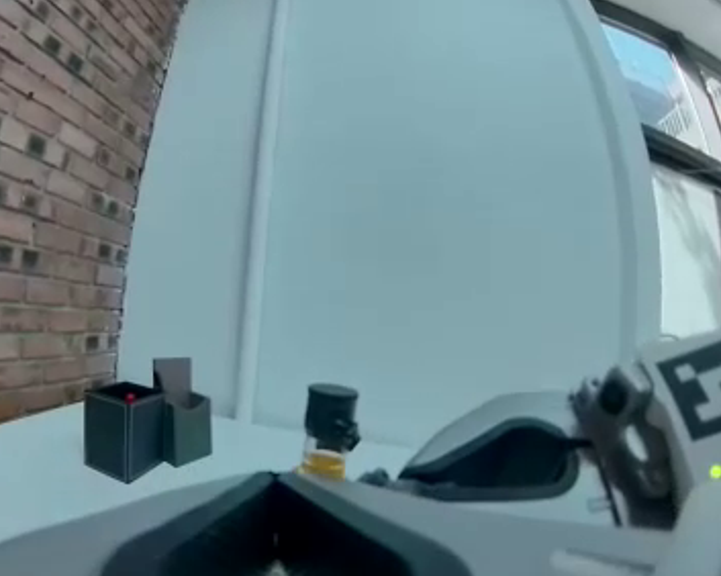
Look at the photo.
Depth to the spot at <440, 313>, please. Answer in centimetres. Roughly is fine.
Close to 67 centimetres.
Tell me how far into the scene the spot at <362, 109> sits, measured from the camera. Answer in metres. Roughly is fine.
Somewhere near 0.72 metres.
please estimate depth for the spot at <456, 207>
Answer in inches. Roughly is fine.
That's 27 inches.
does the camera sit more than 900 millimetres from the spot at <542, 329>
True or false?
False
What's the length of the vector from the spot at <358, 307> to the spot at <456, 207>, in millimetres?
308 millimetres
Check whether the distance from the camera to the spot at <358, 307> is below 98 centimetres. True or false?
True
